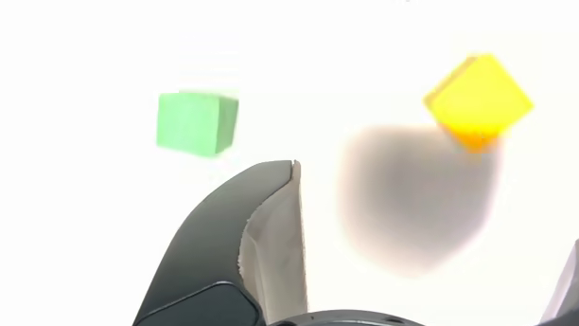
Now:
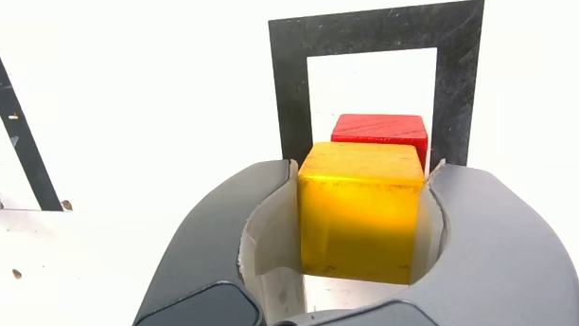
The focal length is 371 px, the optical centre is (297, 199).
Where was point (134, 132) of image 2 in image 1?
out of view
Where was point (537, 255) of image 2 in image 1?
out of view
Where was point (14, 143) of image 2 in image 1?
out of view
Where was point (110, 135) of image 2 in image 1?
out of view
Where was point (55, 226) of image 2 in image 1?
out of view
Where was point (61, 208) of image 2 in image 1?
out of view
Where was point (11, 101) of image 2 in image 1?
out of view
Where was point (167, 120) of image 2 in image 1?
out of view
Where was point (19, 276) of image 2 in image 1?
out of view
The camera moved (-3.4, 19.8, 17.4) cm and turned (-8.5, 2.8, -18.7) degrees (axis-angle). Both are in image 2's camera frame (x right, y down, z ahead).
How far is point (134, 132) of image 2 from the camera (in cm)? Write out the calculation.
Match in image 1: out of view, so can't triangulate
Depth by eye ≈ 22.2 cm
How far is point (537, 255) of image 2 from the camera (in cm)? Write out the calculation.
Match in image 1: out of view, so can't triangulate
Depth by eye ≈ 6.9 cm
